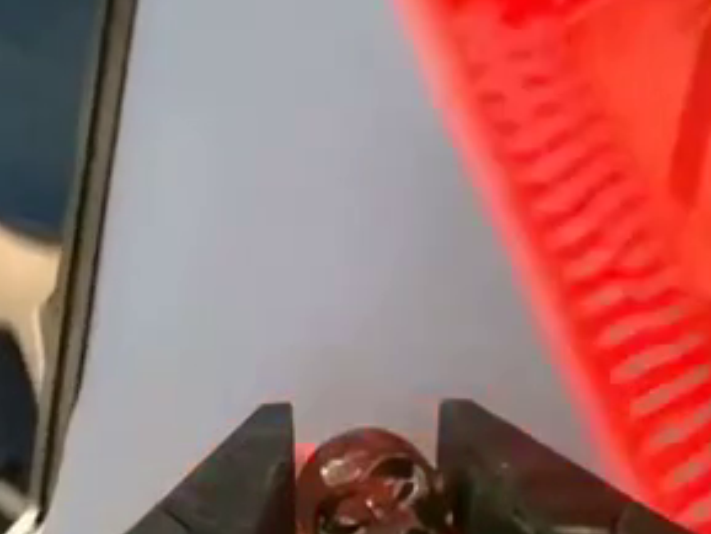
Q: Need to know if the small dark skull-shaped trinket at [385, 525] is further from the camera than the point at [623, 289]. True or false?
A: False
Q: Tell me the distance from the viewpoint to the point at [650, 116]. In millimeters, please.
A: Approximately 190 millimeters
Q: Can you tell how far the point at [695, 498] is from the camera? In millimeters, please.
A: Approximately 147 millimeters
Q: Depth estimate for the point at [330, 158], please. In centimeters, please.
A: Approximately 23.9 centimeters
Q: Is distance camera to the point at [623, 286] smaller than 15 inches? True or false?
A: True
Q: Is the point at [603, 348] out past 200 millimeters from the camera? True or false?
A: False
